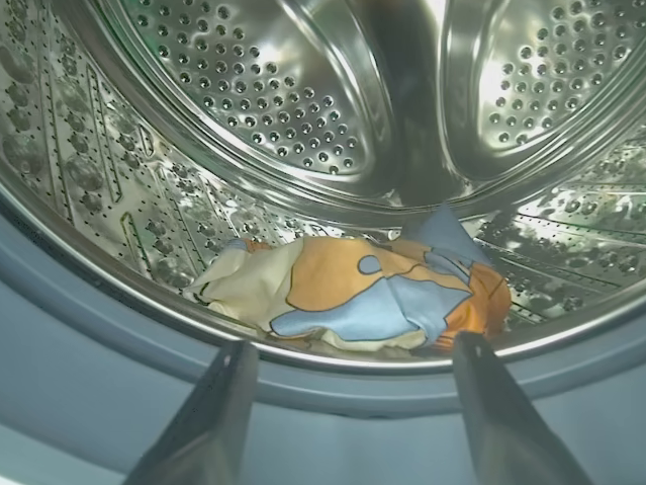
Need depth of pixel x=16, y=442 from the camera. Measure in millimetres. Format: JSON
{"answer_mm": 150}
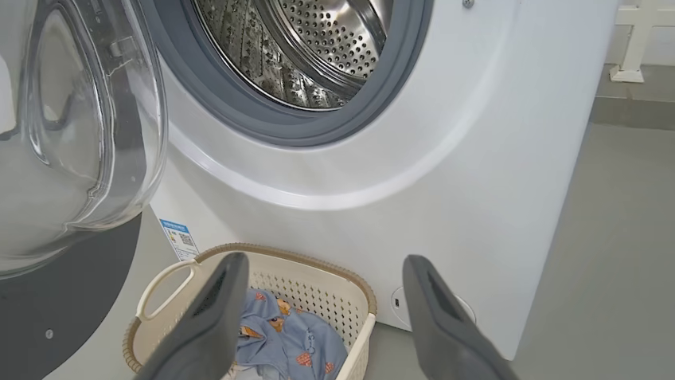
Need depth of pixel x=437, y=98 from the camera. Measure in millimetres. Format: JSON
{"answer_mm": 347}
